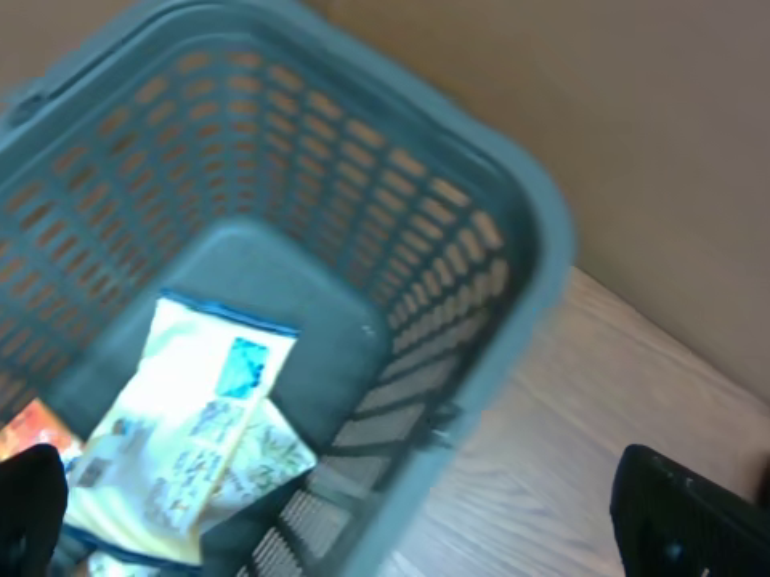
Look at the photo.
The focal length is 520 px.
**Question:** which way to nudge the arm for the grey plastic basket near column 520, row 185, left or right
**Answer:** My answer: right.

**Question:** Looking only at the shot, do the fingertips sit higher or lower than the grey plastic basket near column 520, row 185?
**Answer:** The fingertips are lower in the shot.

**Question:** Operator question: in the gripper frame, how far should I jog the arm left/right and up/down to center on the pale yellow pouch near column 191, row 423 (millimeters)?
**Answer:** The gripper should go 113 mm left and 217 mm down.

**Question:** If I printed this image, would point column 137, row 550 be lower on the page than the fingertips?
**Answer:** Yes.

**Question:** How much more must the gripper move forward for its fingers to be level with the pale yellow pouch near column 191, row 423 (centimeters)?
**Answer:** 26.6 cm in the pointing direction.

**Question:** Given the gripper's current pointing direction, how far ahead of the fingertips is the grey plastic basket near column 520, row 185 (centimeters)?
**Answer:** Still 22.6 cm.

